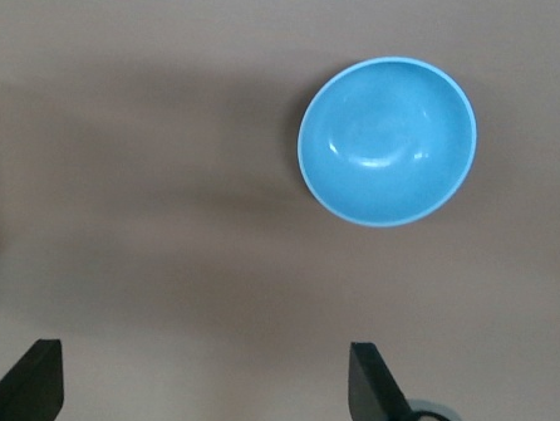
- claw tip to the blue bowl near x=389, y=131 distance (cm): 30.0
